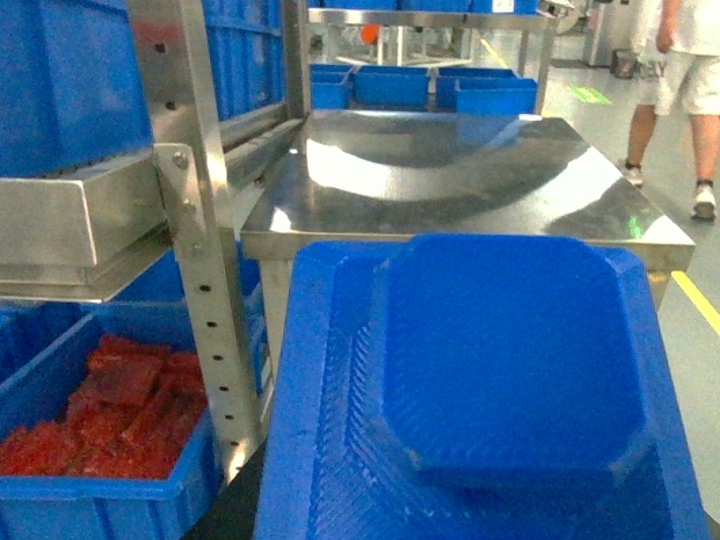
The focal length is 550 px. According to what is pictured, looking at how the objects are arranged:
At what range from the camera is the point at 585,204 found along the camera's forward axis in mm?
743

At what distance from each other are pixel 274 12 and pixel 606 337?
1.19 m

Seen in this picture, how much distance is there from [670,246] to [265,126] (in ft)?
2.28

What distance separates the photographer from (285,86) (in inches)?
45.20

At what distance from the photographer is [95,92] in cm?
61.7

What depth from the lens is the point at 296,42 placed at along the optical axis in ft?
3.60

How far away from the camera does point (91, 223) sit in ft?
1.46

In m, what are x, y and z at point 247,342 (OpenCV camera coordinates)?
(-0.140, 0.092, 0.698)

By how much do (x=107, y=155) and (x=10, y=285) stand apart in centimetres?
22.9

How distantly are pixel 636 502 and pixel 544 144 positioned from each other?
1.03m

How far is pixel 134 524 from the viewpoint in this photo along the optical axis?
0.70 metres

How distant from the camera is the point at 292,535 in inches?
2.45

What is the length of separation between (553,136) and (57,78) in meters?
0.84

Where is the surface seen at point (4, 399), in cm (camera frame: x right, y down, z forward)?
(-53.7, 19.8, 86.4)

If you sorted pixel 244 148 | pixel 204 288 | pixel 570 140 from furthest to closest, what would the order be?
1. pixel 570 140
2. pixel 244 148
3. pixel 204 288

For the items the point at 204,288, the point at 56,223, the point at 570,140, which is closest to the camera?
the point at 56,223

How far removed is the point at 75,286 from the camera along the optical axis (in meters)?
0.48

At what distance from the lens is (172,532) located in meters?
0.70

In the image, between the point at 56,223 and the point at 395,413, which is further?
the point at 56,223

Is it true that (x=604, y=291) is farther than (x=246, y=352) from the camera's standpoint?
No

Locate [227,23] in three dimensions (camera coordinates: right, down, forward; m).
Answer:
(-0.207, -0.387, 0.893)
